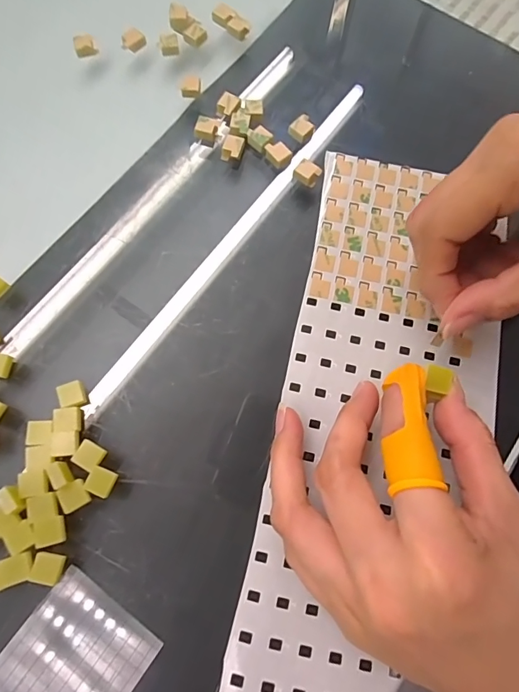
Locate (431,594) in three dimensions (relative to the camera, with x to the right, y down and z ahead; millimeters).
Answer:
(50, 72, 126)

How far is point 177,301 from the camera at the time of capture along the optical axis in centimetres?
85.3

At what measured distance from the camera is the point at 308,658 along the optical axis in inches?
6.65

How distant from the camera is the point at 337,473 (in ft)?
0.505

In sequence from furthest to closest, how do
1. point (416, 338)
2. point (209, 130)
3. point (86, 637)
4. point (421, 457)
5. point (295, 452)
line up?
point (86, 637), point (209, 130), point (416, 338), point (295, 452), point (421, 457)

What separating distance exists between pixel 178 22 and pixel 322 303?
187 mm

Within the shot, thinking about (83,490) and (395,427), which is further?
(83,490)

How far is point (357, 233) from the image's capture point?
0.739 feet

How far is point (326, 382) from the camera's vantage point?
202mm

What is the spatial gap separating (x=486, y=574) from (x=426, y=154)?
4.141ft

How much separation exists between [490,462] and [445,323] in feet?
0.186

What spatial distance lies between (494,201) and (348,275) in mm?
75

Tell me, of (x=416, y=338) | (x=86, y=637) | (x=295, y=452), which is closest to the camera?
(x=295, y=452)

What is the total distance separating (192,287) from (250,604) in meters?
0.731

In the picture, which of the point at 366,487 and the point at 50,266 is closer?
the point at 366,487

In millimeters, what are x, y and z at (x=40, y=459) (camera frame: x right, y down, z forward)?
(-92, 48, 183)

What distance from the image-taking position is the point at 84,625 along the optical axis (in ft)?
6.583

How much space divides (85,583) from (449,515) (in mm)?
2496

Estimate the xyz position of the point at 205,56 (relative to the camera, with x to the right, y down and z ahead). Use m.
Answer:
(-0.033, -0.177, 0.266)

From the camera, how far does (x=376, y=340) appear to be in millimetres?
209

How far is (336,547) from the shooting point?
0.153 metres

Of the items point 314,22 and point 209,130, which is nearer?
point 209,130

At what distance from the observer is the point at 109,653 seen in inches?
80.00
